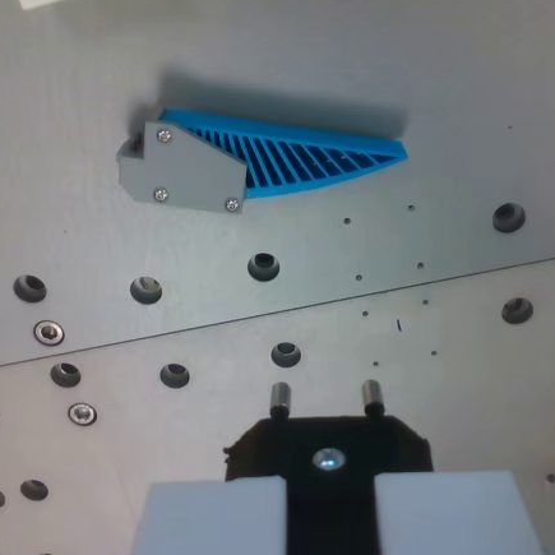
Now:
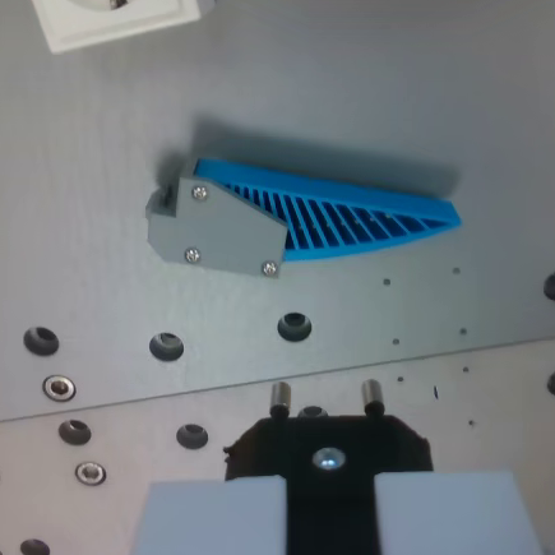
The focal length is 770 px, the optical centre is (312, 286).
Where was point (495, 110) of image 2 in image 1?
[436, 52]
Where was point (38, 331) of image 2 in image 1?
[27, 279]
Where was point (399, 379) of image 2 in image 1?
[364, 314]
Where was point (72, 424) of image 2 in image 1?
[62, 367]
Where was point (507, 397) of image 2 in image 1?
[465, 327]
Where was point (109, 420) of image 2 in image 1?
[96, 362]
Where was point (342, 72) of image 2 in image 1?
[292, 21]
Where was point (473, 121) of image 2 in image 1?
[417, 64]
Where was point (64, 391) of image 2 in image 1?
[53, 335]
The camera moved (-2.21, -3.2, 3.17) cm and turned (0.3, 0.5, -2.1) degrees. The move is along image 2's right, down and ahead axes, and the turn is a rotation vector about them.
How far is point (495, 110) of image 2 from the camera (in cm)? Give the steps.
Same point in image 1: (436, 52)
Lens distortion: small
Corrected for the turn = (436, 52) rotated by (-0.3, -0.5, 2.1) degrees = (437, 61)
Parallax in x = 437 − 495 = -58 px
Pixels from centre = 437 − 312 = 125 px
Depth = (focal length × move right − pixels from centre × move ahead) / parallax = (770 × (-2.21) − 125 × 3.17) / (-58) = (-1701.7 − 396.25) / (-58) = -2097.95 / (-58) = 36.2 cm
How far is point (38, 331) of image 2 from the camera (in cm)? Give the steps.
Same point in image 1: (27, 279)
Lens distortion: small
Corrected for the turn = (27, 279) rotated by (-0.3, -0.5, 2.1) degrees = (20, 272)
Parallax in y = 272 − 331 = -59 px
Pixels from centre = 272 − 286 = -14 px
Depth = (focal length × move down − pixels from centre × move ahead) / parallax = (770 × (-3.2) − (-14) × 3.17) / (-59) = (-2464 − (-44.38)) / (-59) = -2419.62 / (-59) = 41.0 cm
